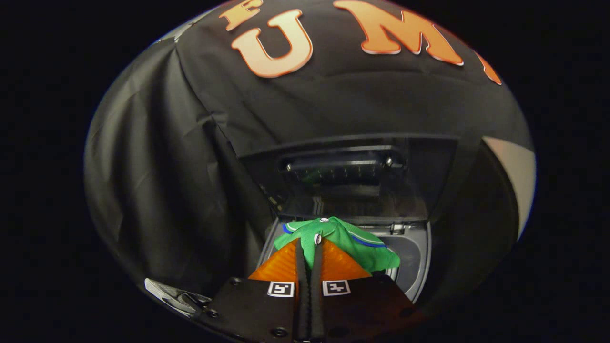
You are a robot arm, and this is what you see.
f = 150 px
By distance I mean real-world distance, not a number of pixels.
distance point 231,177 and point 285,76 Answer: I get 58.3 cm.
camera distance: point 239,232 less than point 301,76? (Y/N) Answer: N
Based on this photo, what's the distance between point 312,120 and point 239,232? Answer: Just about 73.3 cm.
checking depth order, point 312,120 or point 285,76 nearer the camera? Answer: That would be point 285,76.
Please tell me the depth of point 370,226 as seen from the camera. Answer: Point 370,226 sits about 33.1 cm away.
Nearer to camera: point 231,177, or point 319,108? Answer: Point 319,108 is closest.
